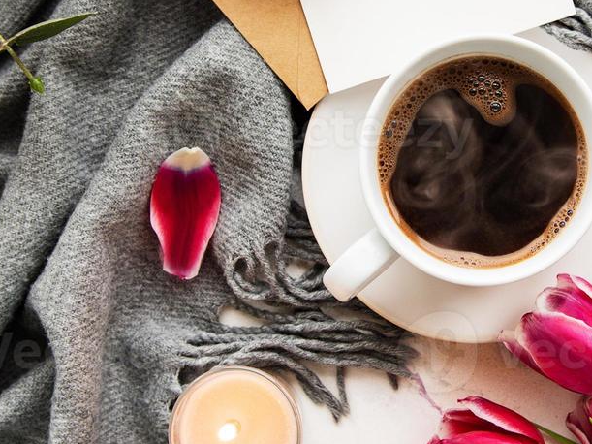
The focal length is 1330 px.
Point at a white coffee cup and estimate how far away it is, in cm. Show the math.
Position in the image: (391, 231)
Opposite edges: (330, 290), (581, 79)
Apparent size = sqrt((581 - 330)^2 + (290 - 79)^2) = 328 px
Physical size: about 13.0 cm
Depth = focal length * physical size / apparent size = 1330 * 13.0 / 328 = 52.7 cm
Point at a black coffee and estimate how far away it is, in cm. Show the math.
Position in the image: (482, 162)
Opposite edges: (435, 67), (525, 257)
Apparent size = sqrt((525 - 435)^2 + (257 - 67)^2) = 210 px
Physical size: about 8.9 cm
Depth = focal length * physical size / apparent size = 1330 * 8.9 / 210 = 56.4 cm
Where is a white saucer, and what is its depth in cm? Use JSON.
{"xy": [442, 297], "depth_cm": 55.7}
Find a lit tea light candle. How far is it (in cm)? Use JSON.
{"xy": [234, 433], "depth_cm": 56.1}
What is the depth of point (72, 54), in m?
0.569
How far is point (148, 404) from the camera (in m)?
0.575
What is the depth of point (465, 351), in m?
0.577
